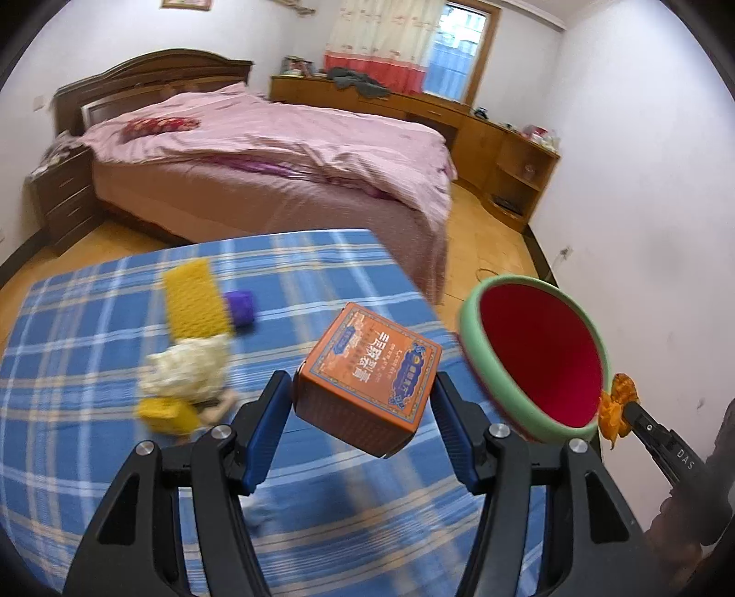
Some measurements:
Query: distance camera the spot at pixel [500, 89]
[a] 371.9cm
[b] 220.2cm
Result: [b]
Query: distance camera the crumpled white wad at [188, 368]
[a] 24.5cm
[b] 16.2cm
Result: [b]
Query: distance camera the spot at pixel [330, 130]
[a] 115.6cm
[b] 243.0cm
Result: [a]
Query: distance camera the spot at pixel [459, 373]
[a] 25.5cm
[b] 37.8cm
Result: [a]
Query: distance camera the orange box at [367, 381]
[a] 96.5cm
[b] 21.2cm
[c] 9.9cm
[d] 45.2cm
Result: [c]
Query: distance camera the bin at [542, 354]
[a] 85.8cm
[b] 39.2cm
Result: [b]
